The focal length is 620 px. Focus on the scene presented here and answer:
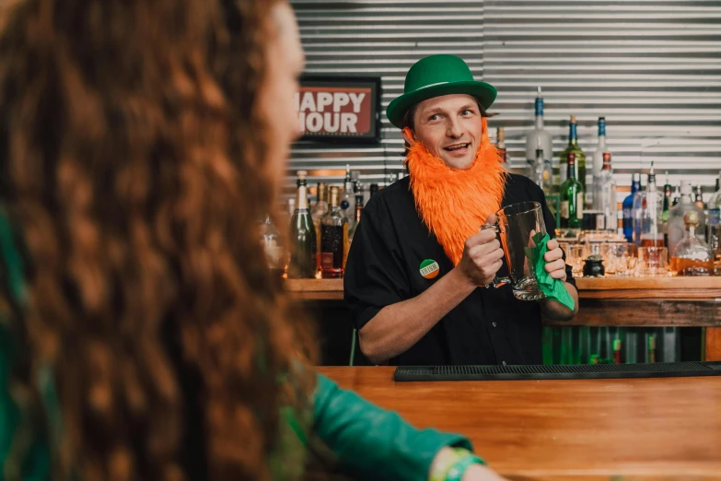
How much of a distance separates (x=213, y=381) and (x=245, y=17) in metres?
0.31

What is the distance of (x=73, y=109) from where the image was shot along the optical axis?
0.47 m

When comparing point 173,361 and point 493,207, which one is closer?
point 173,361

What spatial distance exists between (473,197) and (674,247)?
1.23 metres

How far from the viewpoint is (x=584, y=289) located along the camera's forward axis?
241cm

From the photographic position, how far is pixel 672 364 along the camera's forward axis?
1369 mm

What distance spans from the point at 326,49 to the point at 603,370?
7.84 ft

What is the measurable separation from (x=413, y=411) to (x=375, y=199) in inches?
44.4

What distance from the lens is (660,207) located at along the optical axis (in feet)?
9.82

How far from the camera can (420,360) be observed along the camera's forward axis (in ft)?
6.31

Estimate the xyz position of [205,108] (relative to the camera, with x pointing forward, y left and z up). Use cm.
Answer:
(52, 13, 11)

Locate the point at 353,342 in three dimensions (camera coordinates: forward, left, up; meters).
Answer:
(2.63, 0.03, -0.43)

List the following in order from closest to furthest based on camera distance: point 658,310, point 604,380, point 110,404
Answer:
1. point 110,404
2. point 604,380
3. point 658,310

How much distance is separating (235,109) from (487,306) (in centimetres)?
150

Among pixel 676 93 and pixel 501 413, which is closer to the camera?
pixel 501 413

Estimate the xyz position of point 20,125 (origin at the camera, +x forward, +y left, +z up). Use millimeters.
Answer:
(476, 262, 88)

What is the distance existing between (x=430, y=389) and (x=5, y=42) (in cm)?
93

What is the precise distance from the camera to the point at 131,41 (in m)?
0.49

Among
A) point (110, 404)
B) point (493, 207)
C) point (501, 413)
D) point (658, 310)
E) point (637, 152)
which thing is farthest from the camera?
point (637, 152)

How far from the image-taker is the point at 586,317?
8.02ft

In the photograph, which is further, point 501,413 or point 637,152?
point 637,152

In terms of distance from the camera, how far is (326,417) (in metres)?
0.78

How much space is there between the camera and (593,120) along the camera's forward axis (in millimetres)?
3123
